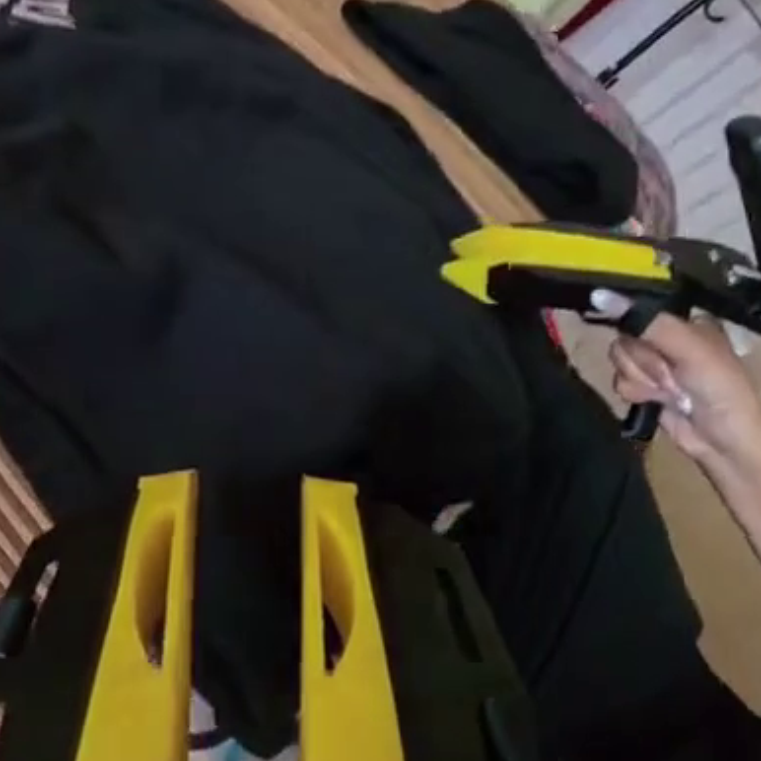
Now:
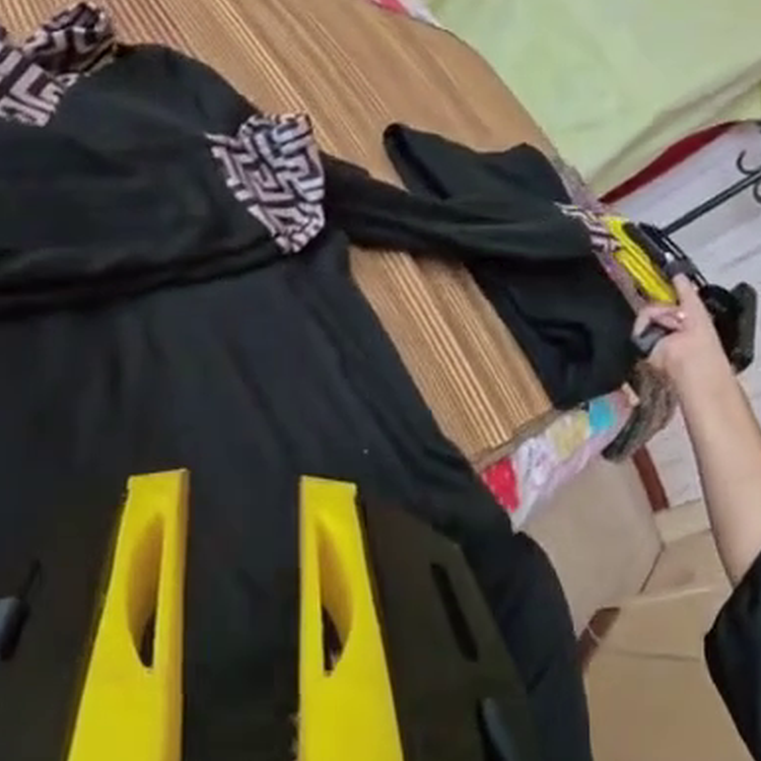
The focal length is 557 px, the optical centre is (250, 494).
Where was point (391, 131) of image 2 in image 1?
[348, 5]
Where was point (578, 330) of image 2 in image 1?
[579, 169]
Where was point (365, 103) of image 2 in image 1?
out of view
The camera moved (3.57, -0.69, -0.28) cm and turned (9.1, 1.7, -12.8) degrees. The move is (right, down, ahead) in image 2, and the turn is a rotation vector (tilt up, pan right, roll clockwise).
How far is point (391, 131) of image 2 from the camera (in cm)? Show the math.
In image 1: (348, 5)
Lens distortion: too large to triangulate
Depth ≈ 57.9 cm
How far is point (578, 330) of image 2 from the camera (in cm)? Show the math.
In image 1: (579, 169)
Lens distortion: too large to triangulate
Depth ≈ 58.2 cm
